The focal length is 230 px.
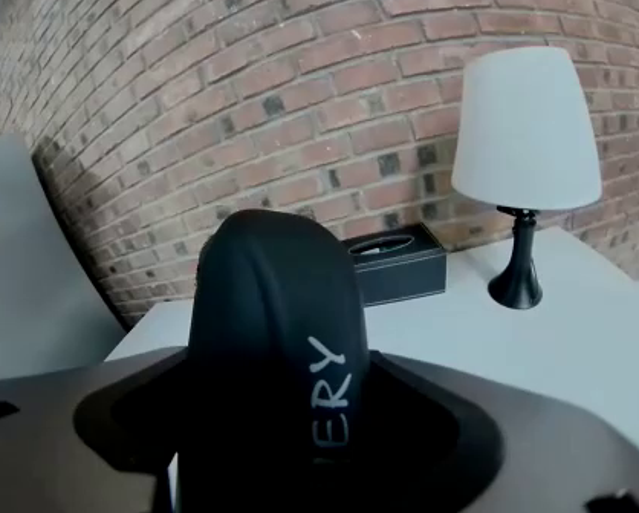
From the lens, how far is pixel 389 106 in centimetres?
38.3

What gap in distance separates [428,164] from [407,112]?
11.1 centimetres

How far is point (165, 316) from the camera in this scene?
1.978 feet

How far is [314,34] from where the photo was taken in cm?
31.8

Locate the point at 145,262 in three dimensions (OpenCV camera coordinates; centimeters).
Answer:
(-54.6, 2.7, 60.9)

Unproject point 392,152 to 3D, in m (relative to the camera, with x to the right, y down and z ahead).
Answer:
(0.148, -0.202, 0.427)

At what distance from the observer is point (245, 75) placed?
0.359m

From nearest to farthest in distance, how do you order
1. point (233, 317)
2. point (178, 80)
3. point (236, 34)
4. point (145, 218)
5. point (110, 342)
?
point (233, 317) < point (236, 34) < point (178, 80) < point (145, 218) < point (110, 342)

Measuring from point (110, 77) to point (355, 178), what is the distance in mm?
661

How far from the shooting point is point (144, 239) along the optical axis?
22.35 inches

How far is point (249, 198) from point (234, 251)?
44.8 centimetres

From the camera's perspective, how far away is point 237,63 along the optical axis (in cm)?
34.5

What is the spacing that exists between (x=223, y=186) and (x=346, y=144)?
0.283 metres

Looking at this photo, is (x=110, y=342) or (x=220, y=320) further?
(x=110, y=342)

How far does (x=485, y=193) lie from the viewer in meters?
0.250

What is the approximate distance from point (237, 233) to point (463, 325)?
0.404m

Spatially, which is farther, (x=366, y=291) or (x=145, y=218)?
(x=145, y=218)

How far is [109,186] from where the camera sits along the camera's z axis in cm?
48.5

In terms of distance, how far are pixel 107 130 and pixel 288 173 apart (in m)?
0.516

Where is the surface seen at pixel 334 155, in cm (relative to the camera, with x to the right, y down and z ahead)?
(3.2, -20.0, 43.6)

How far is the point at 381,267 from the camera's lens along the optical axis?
0.403 metres

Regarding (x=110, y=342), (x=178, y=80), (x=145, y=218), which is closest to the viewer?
(x=178, y=80)

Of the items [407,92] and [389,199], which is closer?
[407,92]
